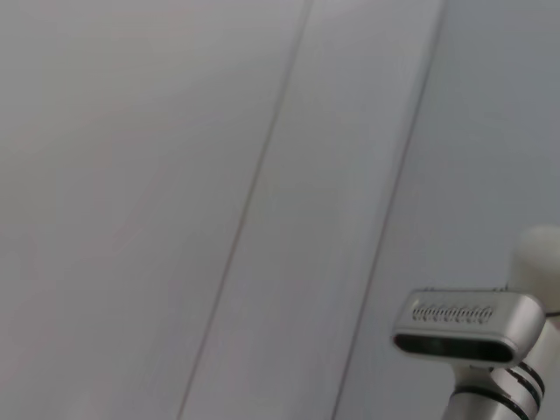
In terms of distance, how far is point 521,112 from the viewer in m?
0.87

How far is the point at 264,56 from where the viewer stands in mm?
624

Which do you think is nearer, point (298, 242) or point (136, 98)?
point (136, 98)

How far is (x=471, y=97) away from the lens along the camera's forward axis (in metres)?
0.92

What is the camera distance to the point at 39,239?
44.3 centimetres

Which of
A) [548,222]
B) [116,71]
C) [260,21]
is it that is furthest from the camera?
[548,222]

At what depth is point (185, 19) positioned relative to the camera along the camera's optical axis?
0.53m

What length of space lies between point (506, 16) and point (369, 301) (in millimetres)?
544

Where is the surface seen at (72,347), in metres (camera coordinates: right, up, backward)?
(-0.180, -0.121, -0.479)

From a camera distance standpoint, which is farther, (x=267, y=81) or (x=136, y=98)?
(x=267, y=81)

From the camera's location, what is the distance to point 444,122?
932 millimetres

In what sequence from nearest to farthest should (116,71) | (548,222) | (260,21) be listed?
(116,71)
(260,21)
(548,222)

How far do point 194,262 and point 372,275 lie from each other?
0.42 meters

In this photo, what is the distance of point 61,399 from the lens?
0.48 m

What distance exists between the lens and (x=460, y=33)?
0.96 m

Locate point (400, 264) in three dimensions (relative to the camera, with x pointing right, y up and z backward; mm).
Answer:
(214, -89, -906)

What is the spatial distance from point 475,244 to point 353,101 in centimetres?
30.2

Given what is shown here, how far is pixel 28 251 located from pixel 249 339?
0.32 meters

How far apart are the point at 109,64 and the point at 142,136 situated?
71 mm

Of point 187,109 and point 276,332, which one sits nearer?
point 187,109

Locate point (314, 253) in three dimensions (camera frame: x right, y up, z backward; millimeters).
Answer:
(58, -59, -761)

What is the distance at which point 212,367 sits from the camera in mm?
622

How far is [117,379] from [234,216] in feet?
0.70
